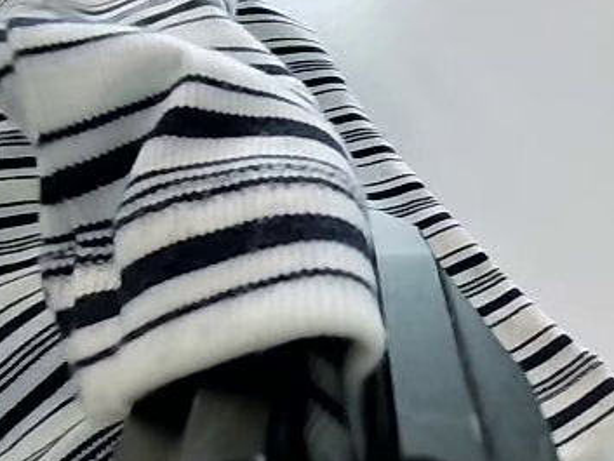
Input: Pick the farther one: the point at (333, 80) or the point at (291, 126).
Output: The point at (333, 80).
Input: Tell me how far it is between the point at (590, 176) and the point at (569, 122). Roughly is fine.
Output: About 4 centimetres.
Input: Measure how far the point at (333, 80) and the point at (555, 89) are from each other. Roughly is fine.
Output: About 12 centimetres.
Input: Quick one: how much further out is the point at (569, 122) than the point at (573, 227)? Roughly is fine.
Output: About 4 centimetres.
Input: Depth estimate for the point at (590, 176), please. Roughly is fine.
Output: About 22 centimetres.
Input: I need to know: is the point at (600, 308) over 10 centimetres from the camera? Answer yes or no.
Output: Yes.
